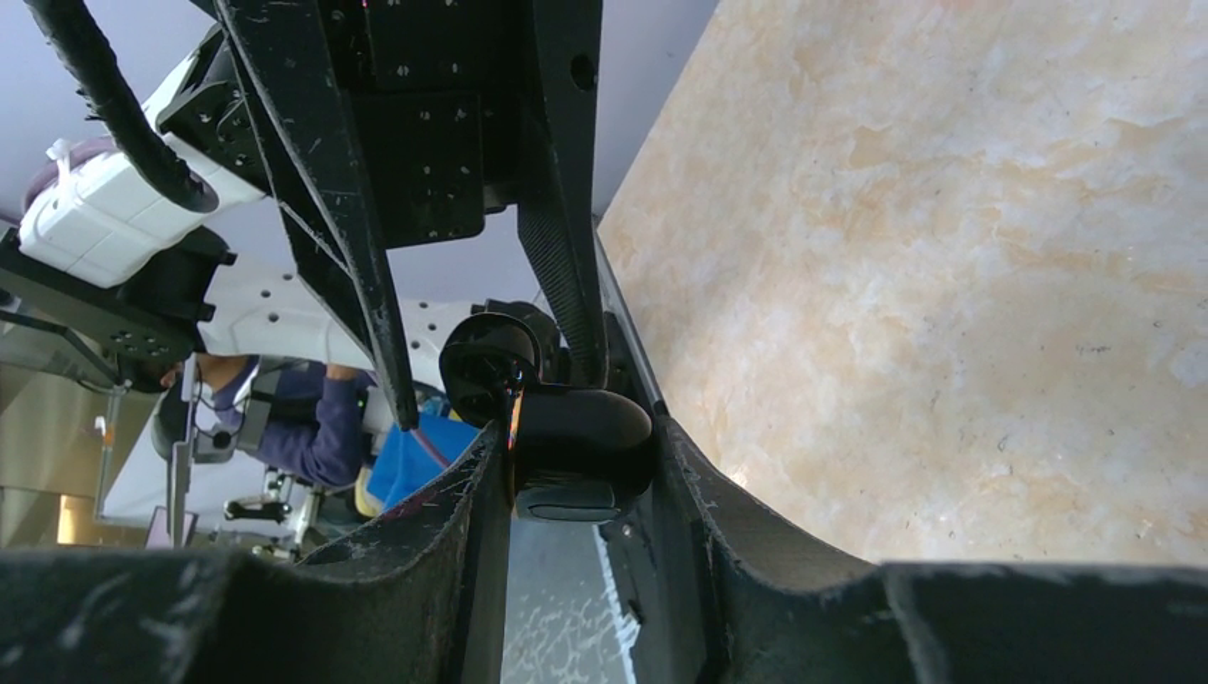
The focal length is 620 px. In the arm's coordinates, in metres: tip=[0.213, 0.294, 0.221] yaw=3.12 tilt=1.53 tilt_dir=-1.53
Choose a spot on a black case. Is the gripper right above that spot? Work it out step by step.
Black case: at (577, 429)
Where the gripper would land: (587, 431)
Gap right in the picture ~ 0.021 m
Gap up in the picture ~ -0.014 m
Picture right, in the arm's axes = (cos(yaw), sin(yaw)) = (cos(3.12), sin(3.12)) = (-1.000, 0.022)
Picture up, in the arm's axes = (-sin(yaw), cos(yaw)) = (-0.022, -1.000)
Move = gap right * picture right + gap up * picture up = 0.021 * (-1.000, 0.022) + (-0.014) * (-0.022, -1.000) = (-0.021, 0.014) m
Target = tip + move = (0.213, 0.294) + (-0.021, 0.014) = (0.192, 0.308) m
Distance to move = sqrt((-0.021)**2 + 0.014**2) = 0.025 m
Lined up (within 0.02 m)? 0.025 >= 0.02, so no
